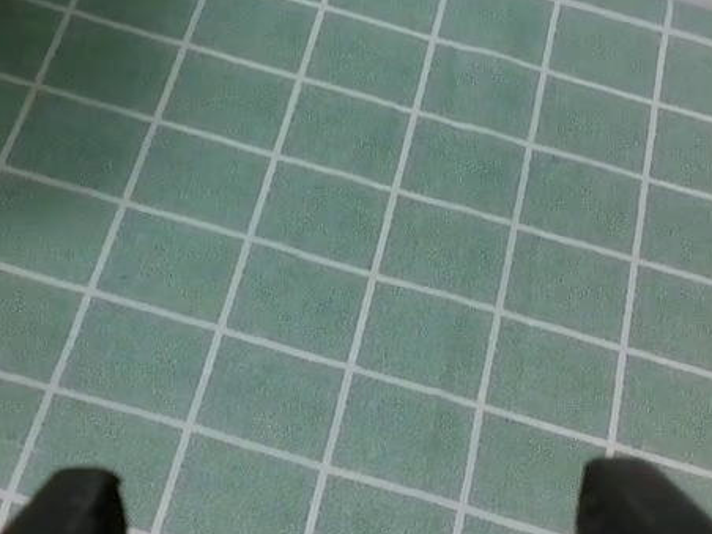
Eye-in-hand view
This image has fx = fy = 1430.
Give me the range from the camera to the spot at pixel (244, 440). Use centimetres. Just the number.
49.1

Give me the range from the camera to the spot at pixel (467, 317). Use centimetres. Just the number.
53.2

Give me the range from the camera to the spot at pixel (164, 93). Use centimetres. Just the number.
55.9

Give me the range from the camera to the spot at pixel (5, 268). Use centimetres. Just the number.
50.8

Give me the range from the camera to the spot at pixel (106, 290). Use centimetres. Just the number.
51.1

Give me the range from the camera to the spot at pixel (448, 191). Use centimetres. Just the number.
56.0

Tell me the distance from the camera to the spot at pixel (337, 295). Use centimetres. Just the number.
52.7

